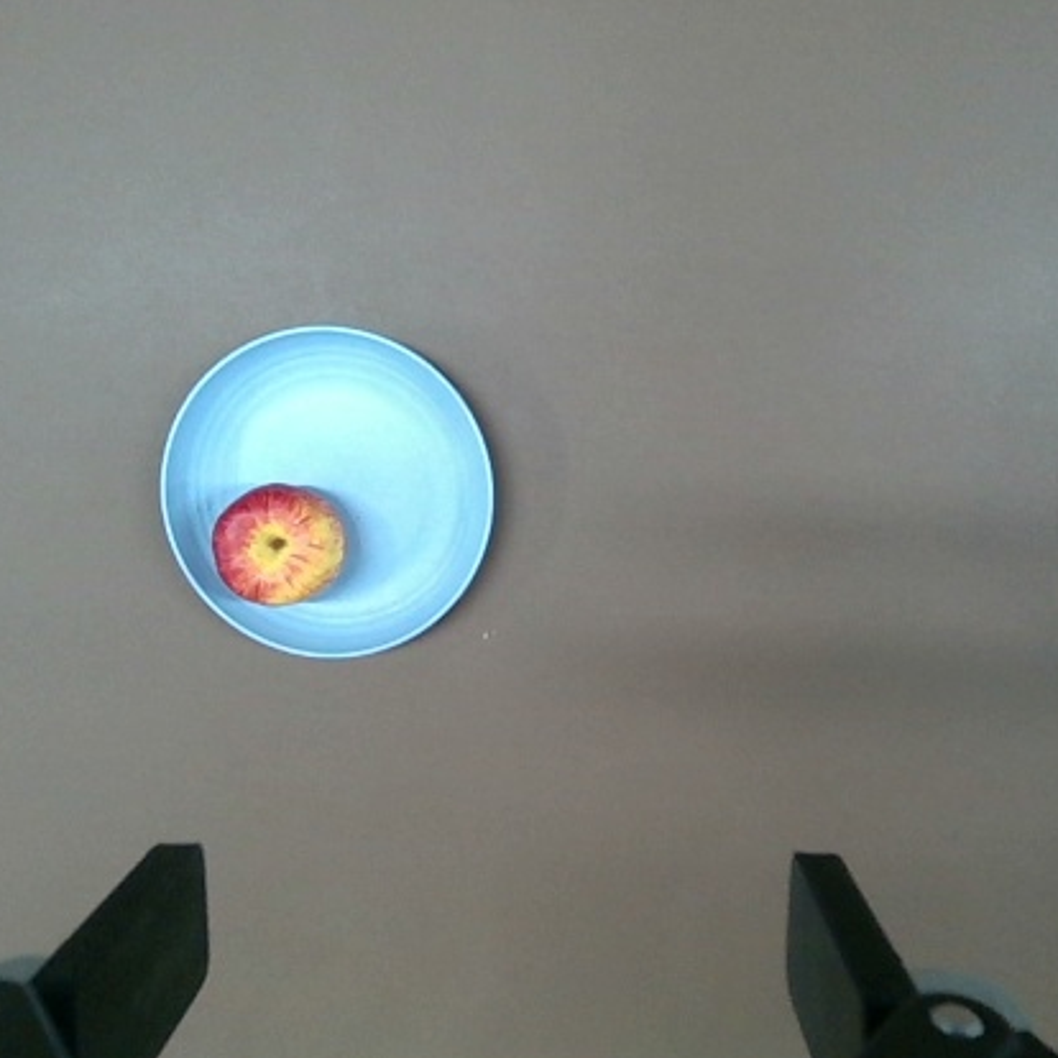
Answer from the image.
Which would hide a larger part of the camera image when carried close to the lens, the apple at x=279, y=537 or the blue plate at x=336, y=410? the blue plate
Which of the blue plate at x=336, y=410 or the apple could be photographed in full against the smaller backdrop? the apple
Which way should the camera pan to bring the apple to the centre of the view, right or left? left
